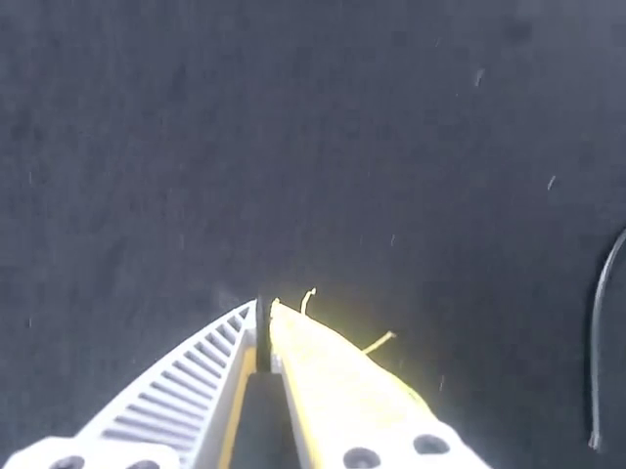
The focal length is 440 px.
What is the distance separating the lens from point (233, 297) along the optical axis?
15.3 cm

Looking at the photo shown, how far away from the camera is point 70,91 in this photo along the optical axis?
0.17 m

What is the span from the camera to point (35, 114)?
0.17 m

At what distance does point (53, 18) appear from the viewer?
0.18 meters

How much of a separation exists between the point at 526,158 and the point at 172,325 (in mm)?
157

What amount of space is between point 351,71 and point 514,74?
78mm

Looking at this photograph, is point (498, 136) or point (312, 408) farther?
point (498, 136)

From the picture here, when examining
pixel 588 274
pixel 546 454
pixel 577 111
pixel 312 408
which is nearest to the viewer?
pixel 312 408

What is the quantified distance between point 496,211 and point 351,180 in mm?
60

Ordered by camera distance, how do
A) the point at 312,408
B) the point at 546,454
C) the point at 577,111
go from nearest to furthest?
the point at 312,408 < the point at 546,454 < the point at 577,111

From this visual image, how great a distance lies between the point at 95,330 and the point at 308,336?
0.08m

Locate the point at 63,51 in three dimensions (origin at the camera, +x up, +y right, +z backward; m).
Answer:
(0.071, -0.096, -0.179)

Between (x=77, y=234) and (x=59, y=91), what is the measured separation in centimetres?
6.0

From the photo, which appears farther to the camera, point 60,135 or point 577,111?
point 577,111

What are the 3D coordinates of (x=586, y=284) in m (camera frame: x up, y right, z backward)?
(-0.022, 0.110, -0.173)

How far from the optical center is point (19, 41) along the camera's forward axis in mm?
178

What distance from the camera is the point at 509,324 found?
16.3cm

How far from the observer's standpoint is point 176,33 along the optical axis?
189 millimetres

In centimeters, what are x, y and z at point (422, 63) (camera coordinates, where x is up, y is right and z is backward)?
(7.5, 5.4, -20.1)

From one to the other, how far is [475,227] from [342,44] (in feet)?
0.32

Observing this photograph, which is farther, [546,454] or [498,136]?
[498,136]

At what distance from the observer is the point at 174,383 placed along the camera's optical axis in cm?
8.9

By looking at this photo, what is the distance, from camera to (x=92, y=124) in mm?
169
